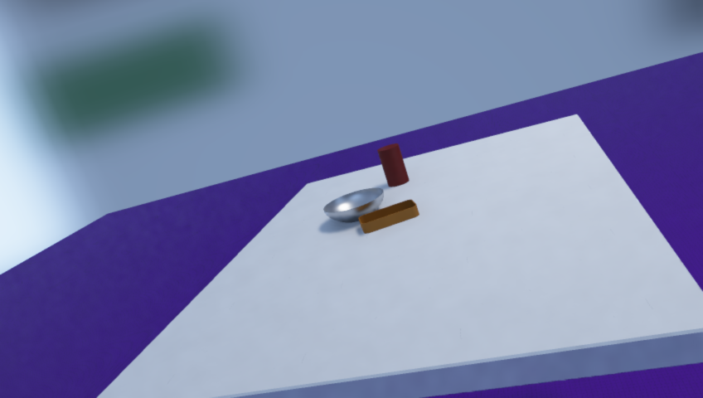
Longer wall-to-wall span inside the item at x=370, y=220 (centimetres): 9
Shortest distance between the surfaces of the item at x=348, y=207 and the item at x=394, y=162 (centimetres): 9
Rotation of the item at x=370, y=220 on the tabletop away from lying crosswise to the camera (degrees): 7
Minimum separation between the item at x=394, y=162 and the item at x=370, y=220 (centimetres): 16
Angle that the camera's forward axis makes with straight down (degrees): 76
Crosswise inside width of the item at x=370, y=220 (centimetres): 4
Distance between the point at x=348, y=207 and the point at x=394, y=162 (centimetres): 13
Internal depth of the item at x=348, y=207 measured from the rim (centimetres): 2
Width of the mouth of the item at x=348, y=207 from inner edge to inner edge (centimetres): 10
